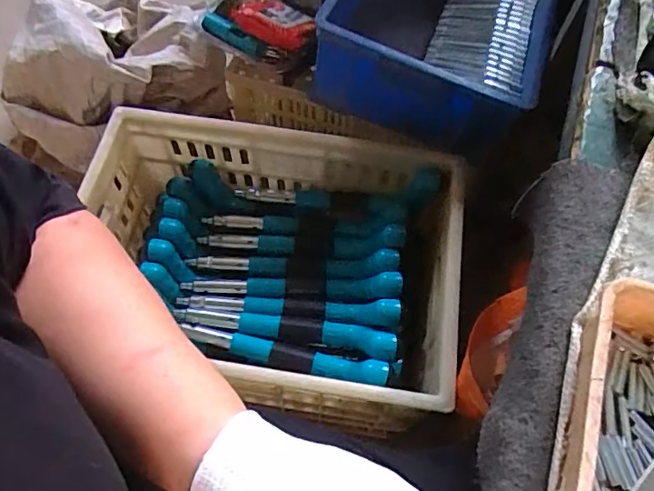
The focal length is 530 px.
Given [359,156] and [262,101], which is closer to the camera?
[359,156]

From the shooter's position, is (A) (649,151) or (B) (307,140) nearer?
(A) (649,151)

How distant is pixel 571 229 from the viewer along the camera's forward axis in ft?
1.201

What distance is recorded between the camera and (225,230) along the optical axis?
84.3cm

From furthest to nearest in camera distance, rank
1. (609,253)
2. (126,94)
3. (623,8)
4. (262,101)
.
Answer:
(262,101)
(126,94)
(623,8)
(609,253)

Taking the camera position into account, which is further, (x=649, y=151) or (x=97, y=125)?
(x=97, y=125)

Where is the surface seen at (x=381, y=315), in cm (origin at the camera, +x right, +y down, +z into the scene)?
(7.3, 9.4, 70.8)

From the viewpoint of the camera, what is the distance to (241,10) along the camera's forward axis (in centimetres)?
77.6

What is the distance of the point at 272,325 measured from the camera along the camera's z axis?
75.2 cm

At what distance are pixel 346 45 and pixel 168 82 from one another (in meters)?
0.361

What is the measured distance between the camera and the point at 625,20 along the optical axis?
469mm

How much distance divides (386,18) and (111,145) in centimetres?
45.8

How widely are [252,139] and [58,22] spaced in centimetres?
41.8

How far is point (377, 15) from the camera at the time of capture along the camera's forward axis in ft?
2.667

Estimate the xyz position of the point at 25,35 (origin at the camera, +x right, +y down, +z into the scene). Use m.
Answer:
(-0.530, -0.370, 0.923)

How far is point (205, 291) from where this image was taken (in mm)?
789

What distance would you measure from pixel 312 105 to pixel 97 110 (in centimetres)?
35.7

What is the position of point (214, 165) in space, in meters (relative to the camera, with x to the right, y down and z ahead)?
(-0.180, -0.127, 0.841)

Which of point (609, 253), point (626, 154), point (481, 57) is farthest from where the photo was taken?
point (481, 57)

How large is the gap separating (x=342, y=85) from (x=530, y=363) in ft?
1.693

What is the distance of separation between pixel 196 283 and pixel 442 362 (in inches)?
15.12

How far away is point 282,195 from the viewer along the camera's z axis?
847 millimetres

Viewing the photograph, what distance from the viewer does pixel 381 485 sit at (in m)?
0.227
